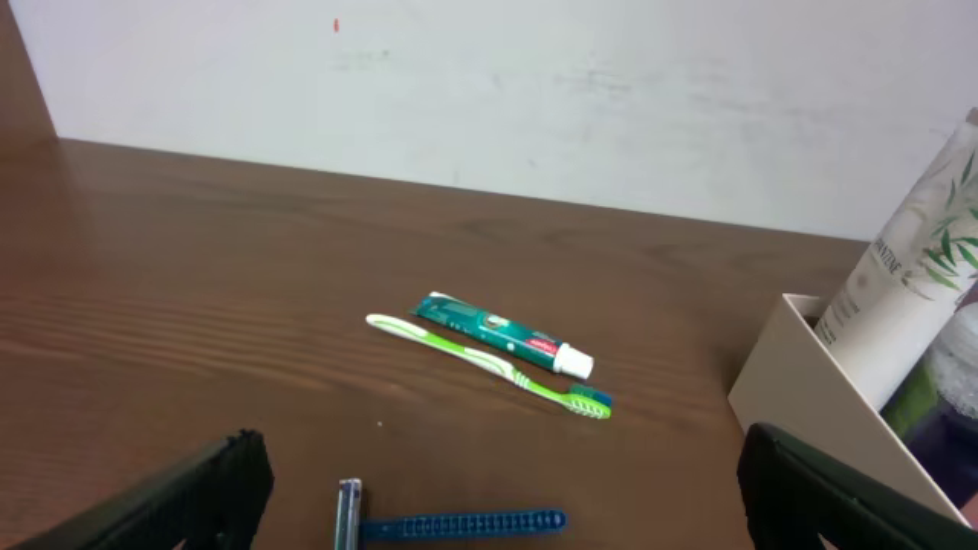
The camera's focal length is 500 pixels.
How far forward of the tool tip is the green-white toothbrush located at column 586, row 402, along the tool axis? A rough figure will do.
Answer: 18 centimetres
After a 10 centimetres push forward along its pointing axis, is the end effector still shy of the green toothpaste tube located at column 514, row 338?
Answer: Yes
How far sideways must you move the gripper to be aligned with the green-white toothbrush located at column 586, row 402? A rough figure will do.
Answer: 6 centimetres to the right
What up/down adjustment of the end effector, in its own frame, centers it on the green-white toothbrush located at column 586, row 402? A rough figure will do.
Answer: 14 centimetres down
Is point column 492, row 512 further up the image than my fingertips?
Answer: No
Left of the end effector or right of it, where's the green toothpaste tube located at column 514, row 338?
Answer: Right
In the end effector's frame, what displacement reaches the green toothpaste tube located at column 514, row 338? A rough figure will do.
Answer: 2 centimetres to the right / 12 centimetres down / 23 centimetres forward
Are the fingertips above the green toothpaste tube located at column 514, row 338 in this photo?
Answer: No
